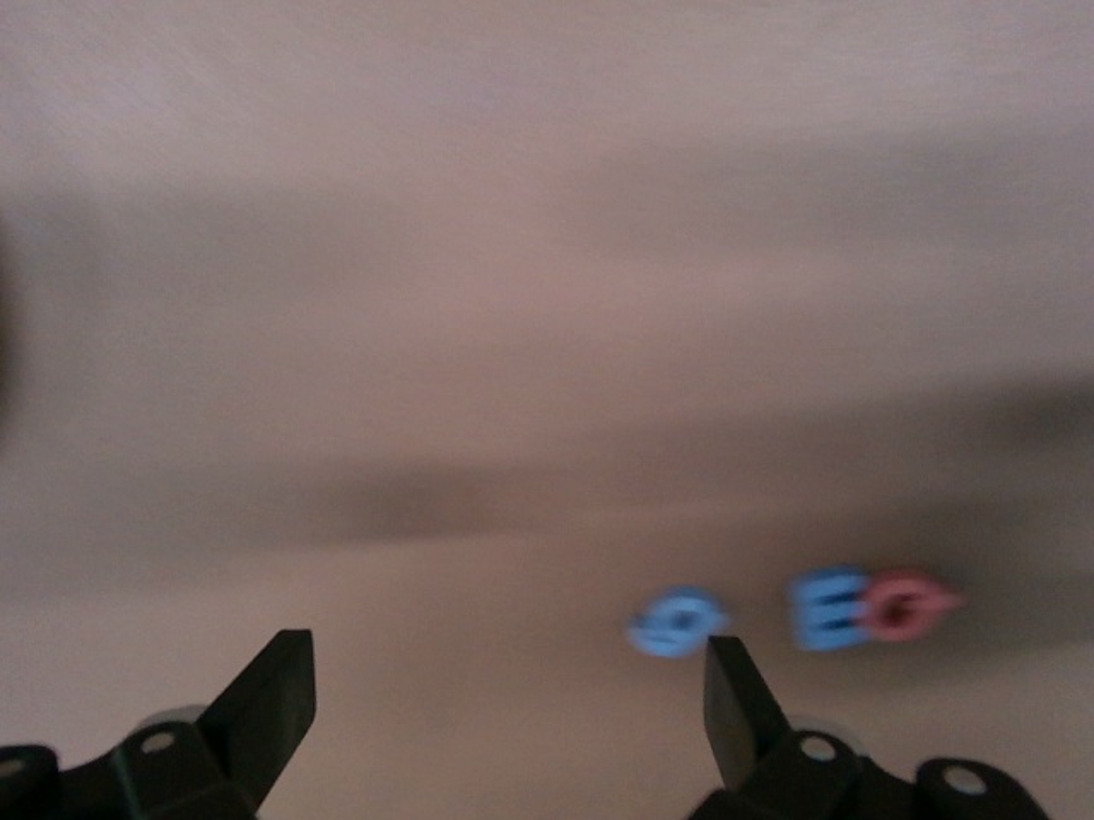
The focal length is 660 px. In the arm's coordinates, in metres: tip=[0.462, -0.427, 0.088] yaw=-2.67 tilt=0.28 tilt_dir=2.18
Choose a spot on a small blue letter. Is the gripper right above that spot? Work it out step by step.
Small blue letter: at (677, 620)
Going straight down, the gripper lands at: (514, 489)
Offset right in the picture ≈ 0.066 m
Offset up in the picture ≈ -0.065 m
Picture right, in the arm's axes = (cos(yaw), sin(yaw)) = (cos(-2.67), sin(-2.67)) = (-0.891, -0.454)
Picture up, in the arm's axes = (-sin(yaw), cos(yaw)) = (0.454, -0.891)
Move = offset right * picture right + offset up * picture up = 0.066 * (-0.891, -0.454) + (-0.065) * (0.454, -0.891) = (-0.088, 0.028) m
New position = tip + move = (0.462, -0.427) + (-0.088, 0.028) = (0.374, -0.399) m
Distance to move = sqrt((-0.088)^2 + 0.028^2) = 0.092 m
Lined up (within 0.02 m)? 0.092 >= 0.02, so no
